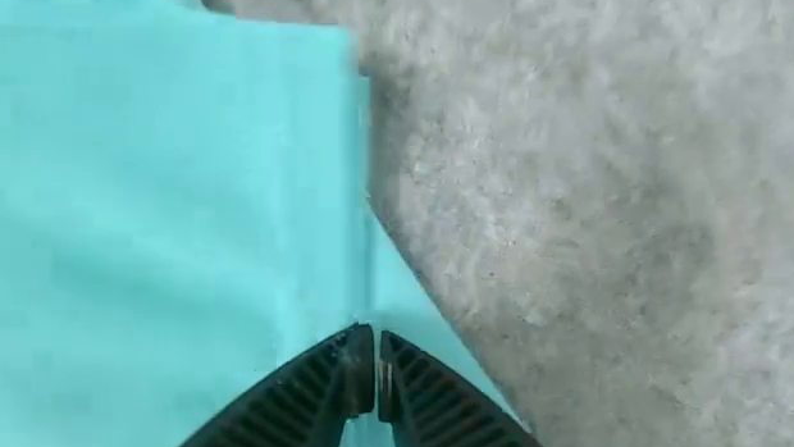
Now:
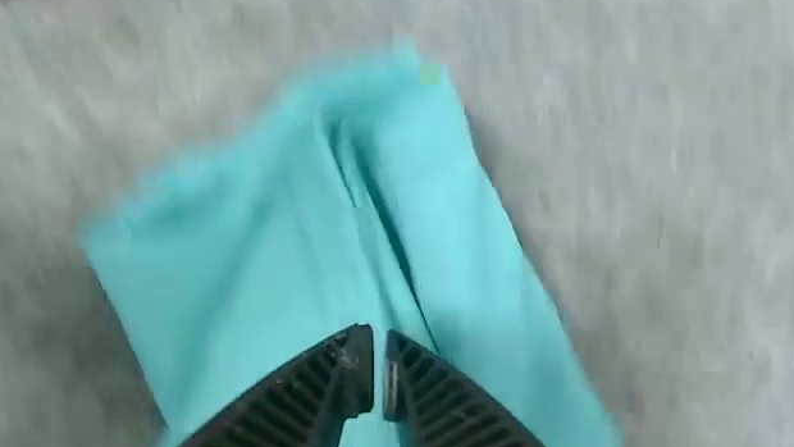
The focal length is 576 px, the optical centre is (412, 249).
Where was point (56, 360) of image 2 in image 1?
out of view
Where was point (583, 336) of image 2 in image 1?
[412, 222]
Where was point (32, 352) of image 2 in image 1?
out of view
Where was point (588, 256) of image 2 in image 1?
[403, 96]
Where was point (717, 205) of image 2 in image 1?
out of view
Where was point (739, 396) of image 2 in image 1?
[668, 278]
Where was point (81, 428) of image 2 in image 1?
out of view
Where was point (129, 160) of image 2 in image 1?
out of view
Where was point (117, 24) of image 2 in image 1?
out of view
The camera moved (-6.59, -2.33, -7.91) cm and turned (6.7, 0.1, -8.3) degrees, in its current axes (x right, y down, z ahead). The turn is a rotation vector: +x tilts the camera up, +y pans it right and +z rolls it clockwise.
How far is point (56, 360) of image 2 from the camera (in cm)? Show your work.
Same point in image 1: out of view, so can't triangulate
Depth by eye ≈ 18.6 cm
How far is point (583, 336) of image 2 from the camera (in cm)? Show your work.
Same point in image 1: (412, 222)
Lens distortion: small
Corrected for the turn = (412, 222) rotated by (-6.7, -0.1, 8.3) degrees = (410, 289)
Parallax in x = 410 - 583 = -173 px
Pixels from centre = 410 - 412 = -2 px
Depth = (focal length · move right - pixels from centre · move ahead) / parallax = (576 · (-6.59) - (-2) · (-7.91)) / (-173) = (-3795.84 - 15.82) / (-173) = -3811.66 / (-173) = 22.0 cm
